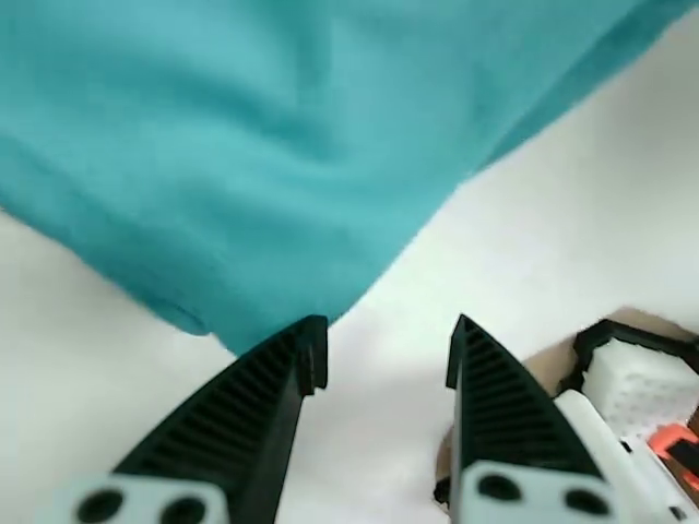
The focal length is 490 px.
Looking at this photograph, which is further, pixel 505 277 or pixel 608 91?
pixel 505 277

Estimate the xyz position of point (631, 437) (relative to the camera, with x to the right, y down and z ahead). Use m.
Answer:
(0.129, 0.080, 0.226)

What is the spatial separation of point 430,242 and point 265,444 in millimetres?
94

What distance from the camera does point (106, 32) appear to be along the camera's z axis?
4.27 inches

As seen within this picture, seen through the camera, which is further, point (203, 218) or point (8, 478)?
point (8, 478)

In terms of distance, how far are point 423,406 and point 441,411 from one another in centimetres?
1.1

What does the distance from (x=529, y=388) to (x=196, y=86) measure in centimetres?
10.1

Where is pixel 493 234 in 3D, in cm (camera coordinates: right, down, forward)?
(4.9, -1.0, 16.7)

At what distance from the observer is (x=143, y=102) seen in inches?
4.68

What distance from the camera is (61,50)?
0.109 m

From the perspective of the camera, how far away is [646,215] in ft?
0.579

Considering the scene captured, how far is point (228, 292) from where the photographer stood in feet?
0.484

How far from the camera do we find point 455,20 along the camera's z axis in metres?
0.124

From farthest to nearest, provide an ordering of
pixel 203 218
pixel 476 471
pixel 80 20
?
pixel 203 218 → pixel 80 20 → pixel 476 471

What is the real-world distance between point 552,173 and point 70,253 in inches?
5.75

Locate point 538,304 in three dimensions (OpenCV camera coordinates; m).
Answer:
(0.073, 0.016, 0.191)

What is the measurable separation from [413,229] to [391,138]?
0.106ft

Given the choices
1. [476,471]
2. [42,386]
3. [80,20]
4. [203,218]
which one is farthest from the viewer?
[42,386]

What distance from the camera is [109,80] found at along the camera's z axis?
0.375 feet

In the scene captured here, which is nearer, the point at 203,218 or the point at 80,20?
the point at 80,20

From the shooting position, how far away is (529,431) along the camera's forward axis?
8.9 centimetres

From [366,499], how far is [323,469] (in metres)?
0.038

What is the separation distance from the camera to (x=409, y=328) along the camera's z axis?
182 mm
